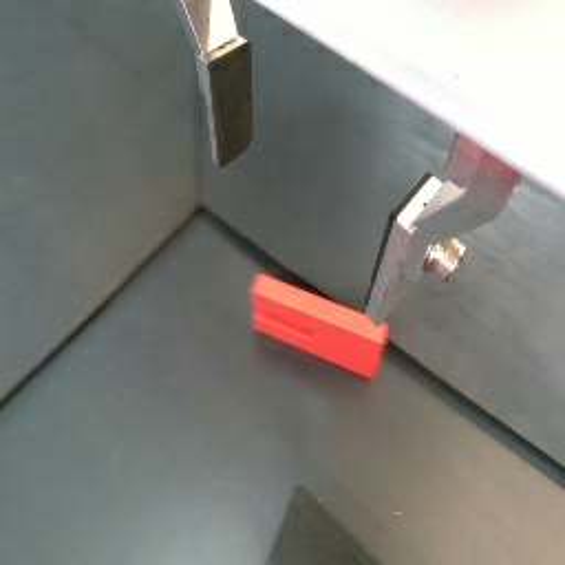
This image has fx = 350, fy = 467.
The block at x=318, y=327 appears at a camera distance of 258 mm.
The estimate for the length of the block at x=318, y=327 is 100 mm.
